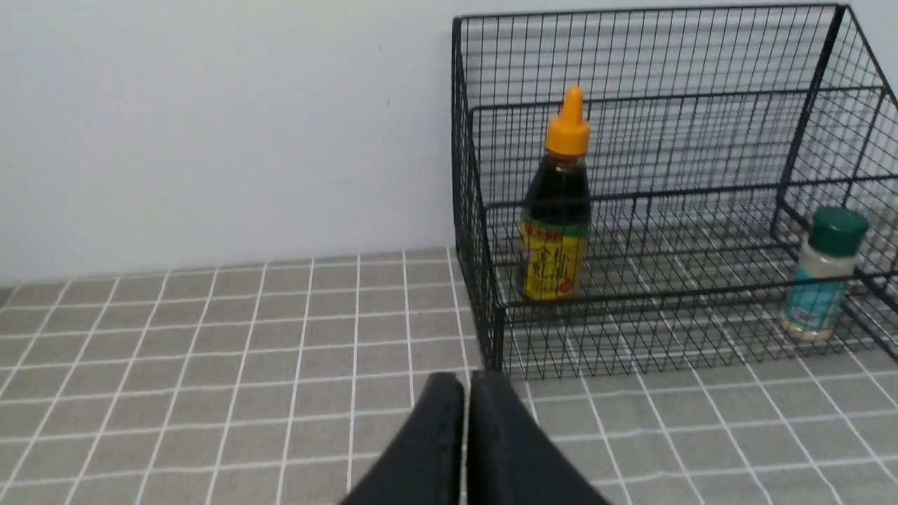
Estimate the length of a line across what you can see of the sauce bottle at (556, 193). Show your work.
Real size ≈ 4.8 cm
Opposite edges: (527, 190), (589, 198)
Size in the image = √((589 - 527)² + (198 - 190)²) = 63 px
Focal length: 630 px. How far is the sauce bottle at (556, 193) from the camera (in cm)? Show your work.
Depth = focal length · real size / size in the image = 630 · 4.8 / 63 = 48.0 cm
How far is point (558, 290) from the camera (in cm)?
52.8
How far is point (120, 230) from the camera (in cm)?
62.6
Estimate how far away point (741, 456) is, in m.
0.469
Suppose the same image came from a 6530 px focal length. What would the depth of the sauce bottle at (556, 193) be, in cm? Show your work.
Depth = focal length · real size / size in the image = 6530 · 4.8 / 63 = 497.5 cm
